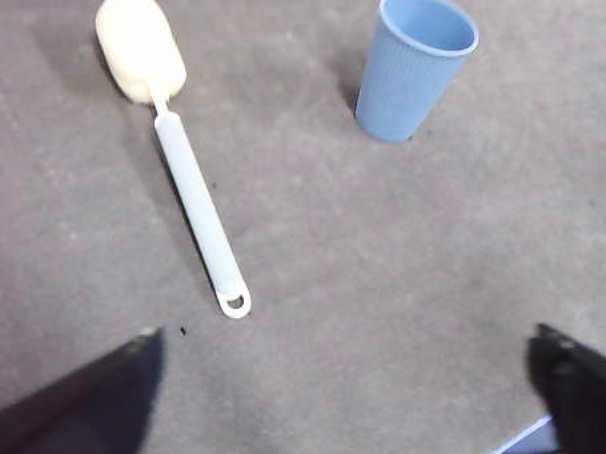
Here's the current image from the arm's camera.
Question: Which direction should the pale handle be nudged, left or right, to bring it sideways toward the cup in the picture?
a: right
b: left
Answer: a

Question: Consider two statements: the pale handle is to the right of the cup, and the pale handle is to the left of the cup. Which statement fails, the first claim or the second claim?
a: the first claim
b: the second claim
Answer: a

